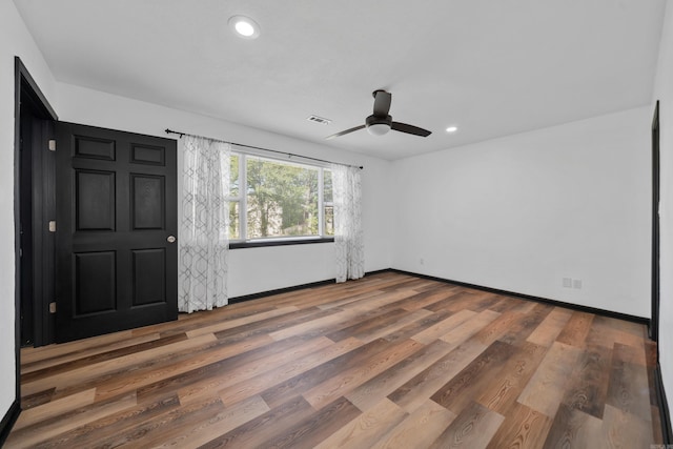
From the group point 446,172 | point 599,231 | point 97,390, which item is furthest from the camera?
point 446,172

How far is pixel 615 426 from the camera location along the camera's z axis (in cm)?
156

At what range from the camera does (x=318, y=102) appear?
306 cm

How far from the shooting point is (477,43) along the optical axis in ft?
6.67

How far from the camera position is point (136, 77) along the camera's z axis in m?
2.57

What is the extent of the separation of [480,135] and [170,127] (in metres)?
4.35

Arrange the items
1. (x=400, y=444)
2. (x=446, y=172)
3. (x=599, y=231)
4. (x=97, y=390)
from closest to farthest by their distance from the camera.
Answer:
1. (x=400, y=444)
2. (x=97, y=390)
3. (x=599, y=231)
4. (x=446, y=172)

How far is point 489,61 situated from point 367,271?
164 inches

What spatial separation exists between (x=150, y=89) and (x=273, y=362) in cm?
299

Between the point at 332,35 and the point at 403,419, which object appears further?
the point at 332,35

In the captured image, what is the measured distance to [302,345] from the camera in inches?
101

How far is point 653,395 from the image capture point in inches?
71.6

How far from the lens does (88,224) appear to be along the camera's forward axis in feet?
8.99

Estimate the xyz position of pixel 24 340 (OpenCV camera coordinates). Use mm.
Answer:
(-2908, 1079, 2516)

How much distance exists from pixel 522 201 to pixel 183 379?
15.3ft

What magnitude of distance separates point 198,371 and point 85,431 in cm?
68

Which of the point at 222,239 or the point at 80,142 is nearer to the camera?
the point at 80,142

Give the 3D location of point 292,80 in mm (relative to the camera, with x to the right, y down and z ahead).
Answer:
(-419, -1384, 2592)

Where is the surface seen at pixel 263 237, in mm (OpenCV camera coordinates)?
(-1143, 197, 4219)

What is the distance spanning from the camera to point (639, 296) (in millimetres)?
3119

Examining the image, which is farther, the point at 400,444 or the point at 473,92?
the point at 473,92

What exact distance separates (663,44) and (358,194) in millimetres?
3862

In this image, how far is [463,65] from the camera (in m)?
2.33
